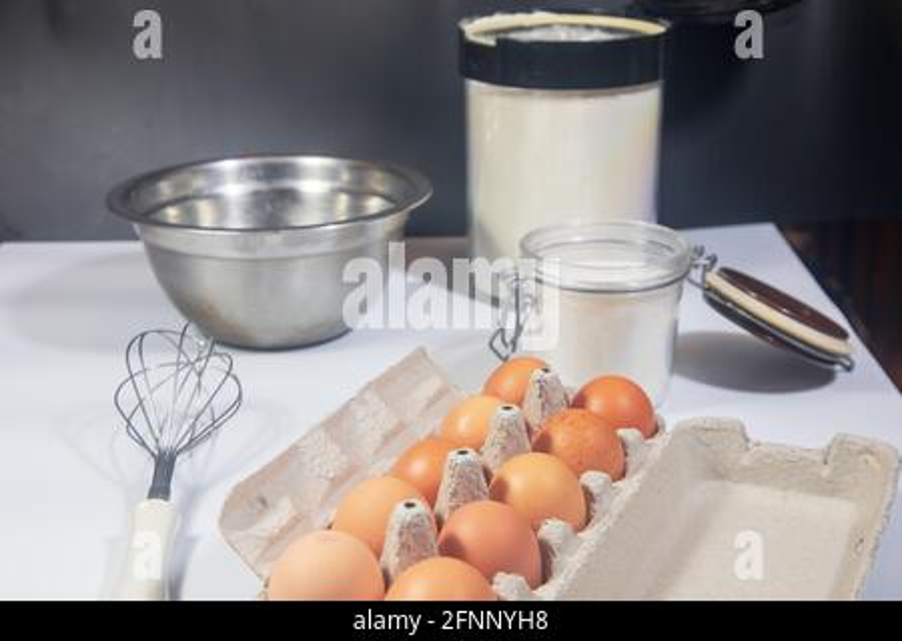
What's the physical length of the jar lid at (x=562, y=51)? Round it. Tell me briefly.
It measures roughly 11 centimeters.
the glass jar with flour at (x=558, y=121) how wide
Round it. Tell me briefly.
Looks like 11 centimeters.
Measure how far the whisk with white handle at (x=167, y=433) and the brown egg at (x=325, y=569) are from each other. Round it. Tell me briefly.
Straight line: 23 centimeters.
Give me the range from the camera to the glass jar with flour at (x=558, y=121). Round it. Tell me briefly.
I'd say 101 centimeters.
